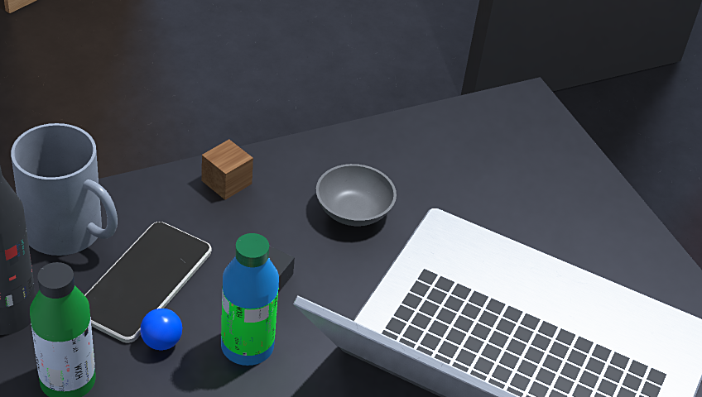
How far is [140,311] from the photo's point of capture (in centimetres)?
120.7

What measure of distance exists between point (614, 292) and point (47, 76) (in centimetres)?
158.1

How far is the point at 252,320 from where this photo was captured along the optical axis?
1135 mm

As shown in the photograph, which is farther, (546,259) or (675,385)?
(546,259)

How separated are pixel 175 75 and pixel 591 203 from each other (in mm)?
1370

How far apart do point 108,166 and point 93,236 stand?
111.2 centimetres

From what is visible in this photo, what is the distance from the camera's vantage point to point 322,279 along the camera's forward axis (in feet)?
4.165

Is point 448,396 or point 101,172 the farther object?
point 101,172

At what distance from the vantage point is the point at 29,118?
2436 mm

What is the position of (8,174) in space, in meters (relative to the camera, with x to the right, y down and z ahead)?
(-0.644, -0.044, 2.320)

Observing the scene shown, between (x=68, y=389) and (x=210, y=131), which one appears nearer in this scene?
(x=68, y=389)

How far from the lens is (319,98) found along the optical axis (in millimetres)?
2561

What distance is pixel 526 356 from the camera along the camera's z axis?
1.204 meters

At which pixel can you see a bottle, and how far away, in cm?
(62, 334), 106.8 cm

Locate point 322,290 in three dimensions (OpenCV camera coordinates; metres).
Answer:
(-0.029, 0.094, 1.258)

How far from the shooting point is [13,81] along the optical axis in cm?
251.2

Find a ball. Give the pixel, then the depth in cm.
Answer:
[161,329], 115.9 cm

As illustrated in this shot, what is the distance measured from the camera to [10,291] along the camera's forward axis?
3.753 feet

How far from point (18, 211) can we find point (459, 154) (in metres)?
0.537
